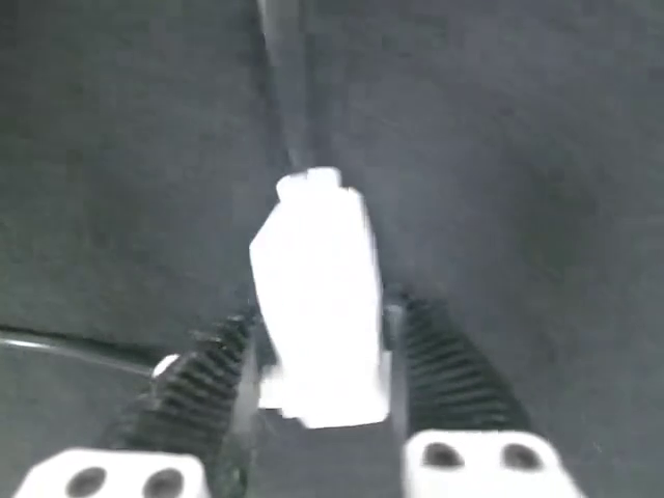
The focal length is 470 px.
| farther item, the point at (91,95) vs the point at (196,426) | the point at (91,95) |
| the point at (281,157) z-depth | 11.0 cm |
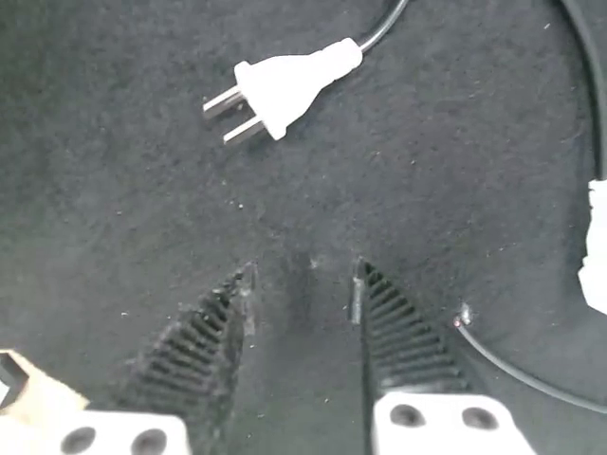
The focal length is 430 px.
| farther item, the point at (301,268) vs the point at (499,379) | the point at (499,379) |
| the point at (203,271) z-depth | 16.0 cm |
